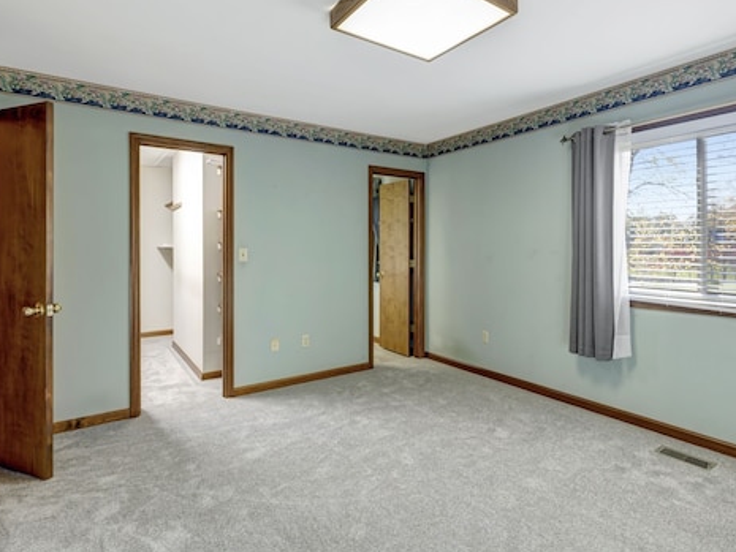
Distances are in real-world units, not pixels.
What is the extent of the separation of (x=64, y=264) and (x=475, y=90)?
3155 millimetres

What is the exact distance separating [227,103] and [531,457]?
11.0 ft

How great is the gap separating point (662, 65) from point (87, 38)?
133 inches

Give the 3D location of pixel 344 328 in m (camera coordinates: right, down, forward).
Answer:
(-0.22, 0.51, 4.62)

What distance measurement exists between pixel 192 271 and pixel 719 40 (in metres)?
4.81

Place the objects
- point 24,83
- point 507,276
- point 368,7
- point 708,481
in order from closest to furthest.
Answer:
point 368,7
point 708,481
point 24,83
point 507,276

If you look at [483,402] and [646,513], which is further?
[483,402]

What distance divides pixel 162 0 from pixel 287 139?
2.04m

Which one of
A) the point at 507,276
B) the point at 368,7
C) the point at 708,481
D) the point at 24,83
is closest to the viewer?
the point at 368,7

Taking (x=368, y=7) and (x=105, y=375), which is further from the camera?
(x=105, y=375)

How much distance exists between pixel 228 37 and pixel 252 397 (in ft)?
9.01

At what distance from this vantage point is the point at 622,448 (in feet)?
9.18

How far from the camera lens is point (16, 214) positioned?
268cm

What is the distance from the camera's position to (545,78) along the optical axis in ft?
9.72

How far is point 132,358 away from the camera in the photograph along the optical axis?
143 inches

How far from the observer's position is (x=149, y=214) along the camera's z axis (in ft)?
21.4

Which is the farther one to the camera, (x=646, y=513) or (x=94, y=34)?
(x=94, y=34)

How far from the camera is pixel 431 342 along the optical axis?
5135mm

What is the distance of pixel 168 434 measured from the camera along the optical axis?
3.28m

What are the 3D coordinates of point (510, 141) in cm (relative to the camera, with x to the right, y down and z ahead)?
(130, -122, 401)

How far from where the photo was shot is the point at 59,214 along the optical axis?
3355mm

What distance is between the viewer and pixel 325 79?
309 cm

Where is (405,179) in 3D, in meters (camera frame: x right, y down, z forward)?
(0.46, -1.13, 5.27)
